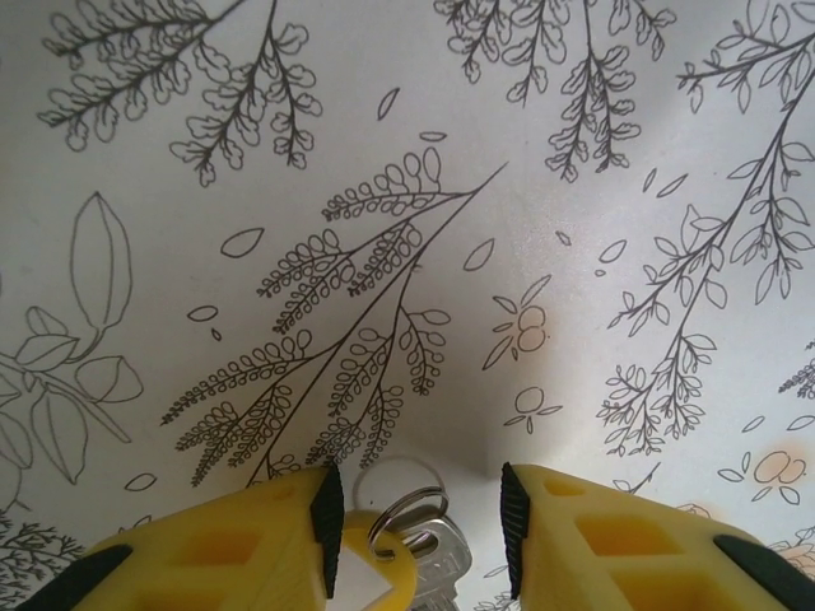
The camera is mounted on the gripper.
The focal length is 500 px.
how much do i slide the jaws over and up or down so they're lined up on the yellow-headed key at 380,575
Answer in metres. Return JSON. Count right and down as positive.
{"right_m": -0.008, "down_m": 0.024}
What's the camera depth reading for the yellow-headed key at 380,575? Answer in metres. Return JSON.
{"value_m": 0.103}
